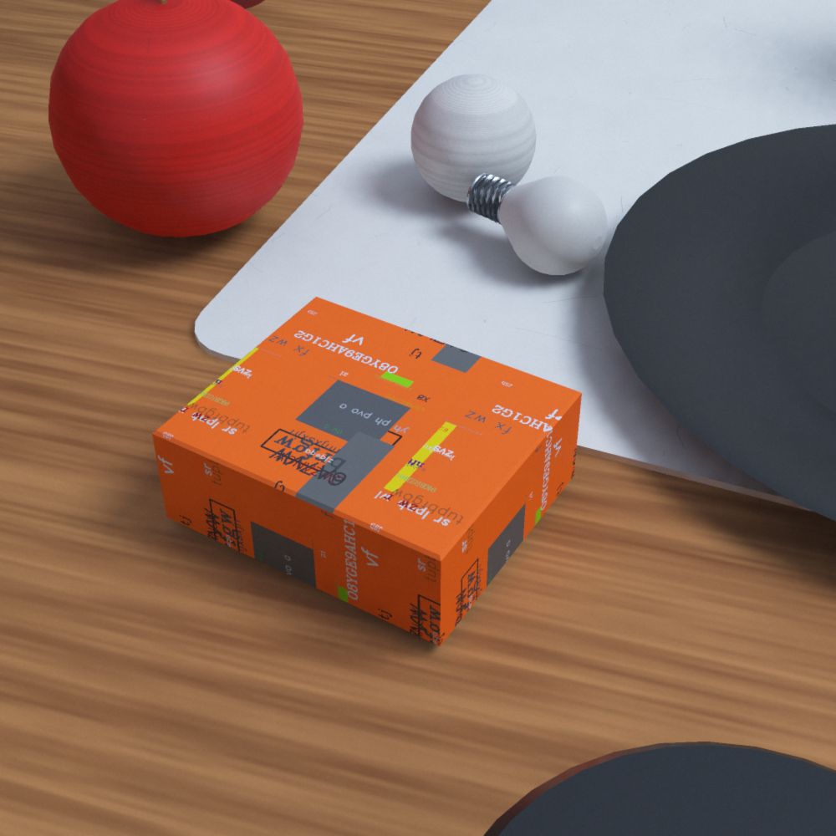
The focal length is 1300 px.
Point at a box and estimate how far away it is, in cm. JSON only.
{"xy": [371, 463], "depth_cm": 30.4}
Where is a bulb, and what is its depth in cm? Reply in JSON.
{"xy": [544, 219], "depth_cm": 39.8}
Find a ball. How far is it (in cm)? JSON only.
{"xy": [471, 134], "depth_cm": 42.3}
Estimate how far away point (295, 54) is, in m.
0.553
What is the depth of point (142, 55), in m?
0.386
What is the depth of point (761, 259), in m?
0.414
